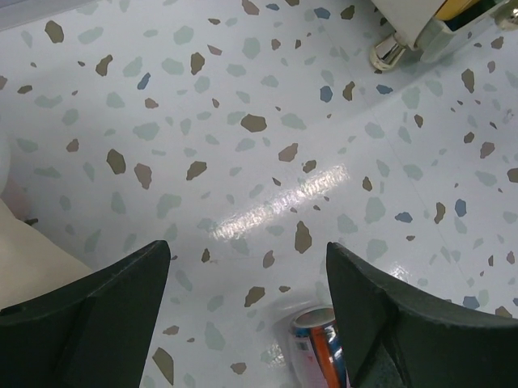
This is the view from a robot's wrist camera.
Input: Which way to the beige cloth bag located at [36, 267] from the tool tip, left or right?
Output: left
